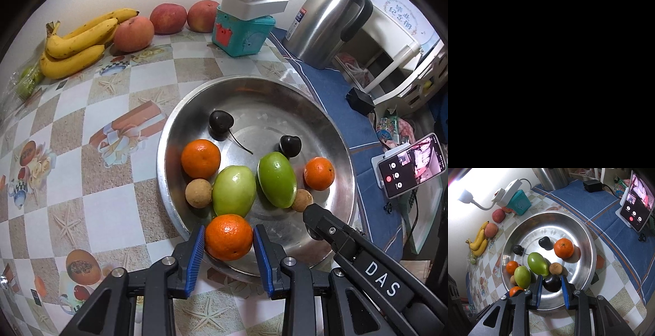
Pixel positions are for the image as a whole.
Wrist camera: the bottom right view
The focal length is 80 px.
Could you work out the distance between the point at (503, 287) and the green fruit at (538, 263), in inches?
6.5 in
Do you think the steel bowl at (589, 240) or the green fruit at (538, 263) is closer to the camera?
the steel bowl
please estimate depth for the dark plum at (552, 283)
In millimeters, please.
103 mm
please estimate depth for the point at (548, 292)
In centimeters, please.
15.2 cm
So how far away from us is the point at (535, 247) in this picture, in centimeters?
20.0 cm
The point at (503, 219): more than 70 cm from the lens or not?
no
